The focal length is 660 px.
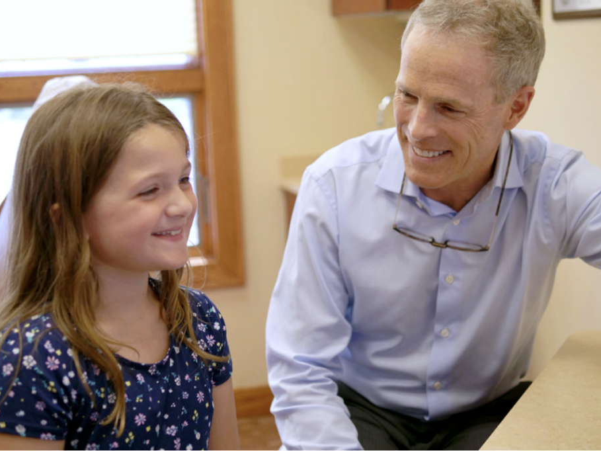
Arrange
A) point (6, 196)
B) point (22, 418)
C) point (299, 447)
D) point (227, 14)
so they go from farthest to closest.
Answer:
point (227, 14), point (6, 196), point (299, 447), point (22, 418)

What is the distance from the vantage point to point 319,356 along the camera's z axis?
4.40 feet

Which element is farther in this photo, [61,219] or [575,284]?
[575,284]

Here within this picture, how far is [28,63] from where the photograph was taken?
8.20ft

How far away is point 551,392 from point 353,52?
1974 millimetres

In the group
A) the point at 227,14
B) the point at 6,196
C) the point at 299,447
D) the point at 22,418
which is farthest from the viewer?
the point at 227,14

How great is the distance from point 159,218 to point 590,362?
0.90 m

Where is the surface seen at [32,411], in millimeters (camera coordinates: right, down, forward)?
(-315, 219, 774)

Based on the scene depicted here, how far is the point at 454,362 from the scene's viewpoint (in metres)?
1.42

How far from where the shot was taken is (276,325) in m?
1.40

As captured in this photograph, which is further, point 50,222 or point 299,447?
point 299,447

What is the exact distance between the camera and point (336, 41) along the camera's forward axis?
2.79 meters

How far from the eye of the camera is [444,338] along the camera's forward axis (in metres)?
1.42

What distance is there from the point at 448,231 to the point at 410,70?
0.35 metres

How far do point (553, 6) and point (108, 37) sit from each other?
5.29ft

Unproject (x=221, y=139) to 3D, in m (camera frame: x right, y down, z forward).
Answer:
(-0.32, -0.35, 2.69)

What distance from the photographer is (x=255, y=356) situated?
2849 millimetres

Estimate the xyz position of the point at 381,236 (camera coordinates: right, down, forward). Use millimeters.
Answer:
(171, 23, 1406)

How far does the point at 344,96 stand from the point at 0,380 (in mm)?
2263

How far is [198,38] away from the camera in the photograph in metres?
2.67

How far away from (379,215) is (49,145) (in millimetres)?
764

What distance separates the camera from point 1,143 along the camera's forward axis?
253cm

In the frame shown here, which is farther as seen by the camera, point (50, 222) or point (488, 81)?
point (488, 81)
